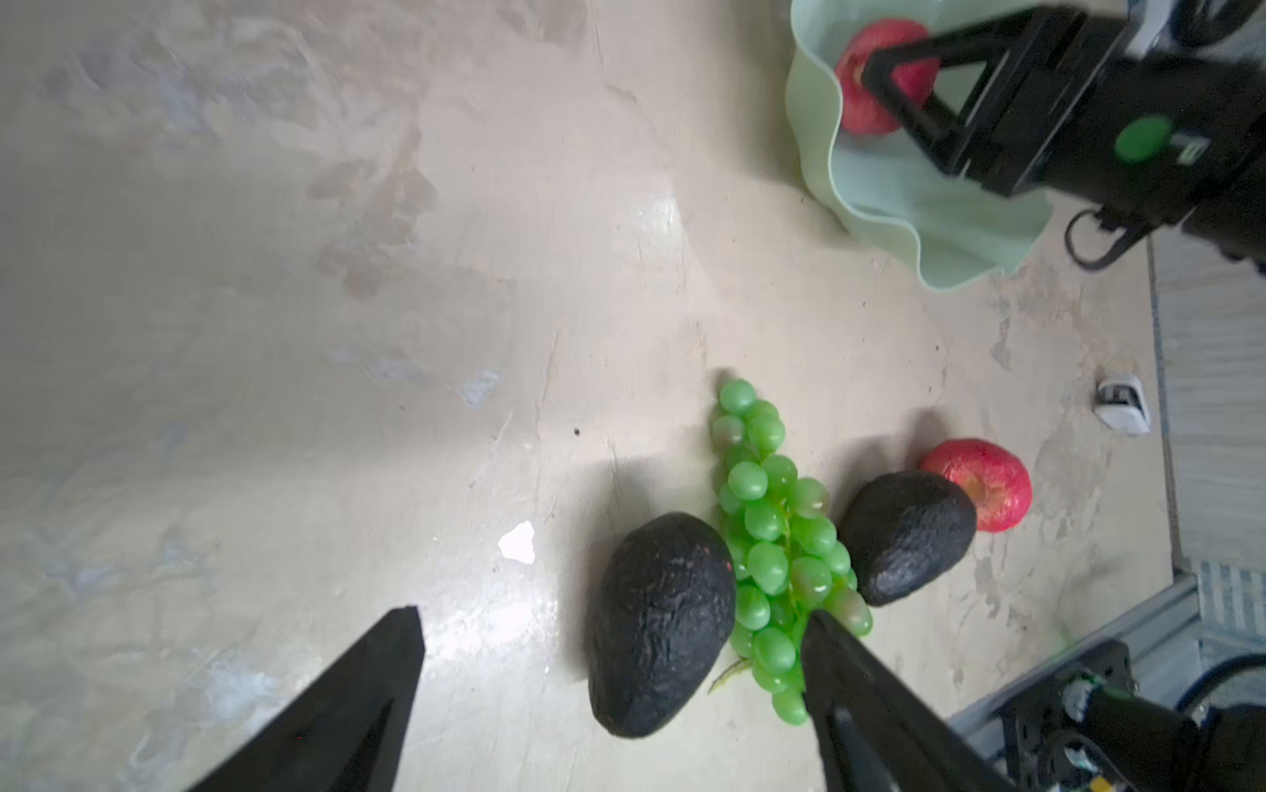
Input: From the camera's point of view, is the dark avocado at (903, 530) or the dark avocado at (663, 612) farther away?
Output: the dark avocado at (903, 530)
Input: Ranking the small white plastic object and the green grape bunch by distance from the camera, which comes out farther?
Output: the small white plastic object
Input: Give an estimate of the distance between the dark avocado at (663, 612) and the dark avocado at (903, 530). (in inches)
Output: 6.4 inches
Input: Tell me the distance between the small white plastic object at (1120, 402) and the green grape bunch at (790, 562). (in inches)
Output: 17.8 inches
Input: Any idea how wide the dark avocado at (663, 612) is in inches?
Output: 2.1 inches
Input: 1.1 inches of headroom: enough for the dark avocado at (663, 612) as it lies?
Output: nope
